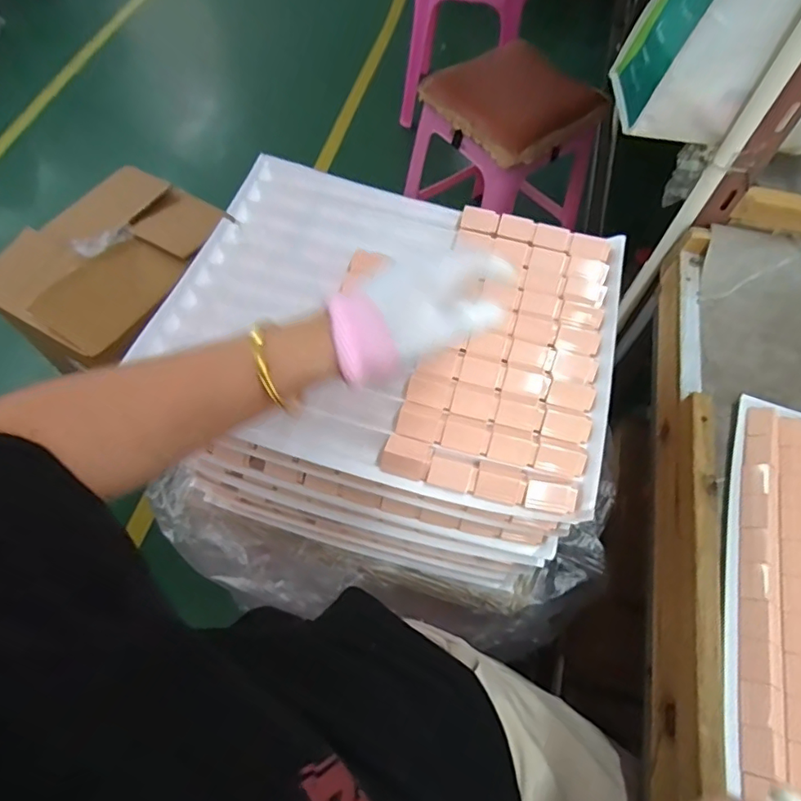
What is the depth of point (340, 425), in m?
0.462
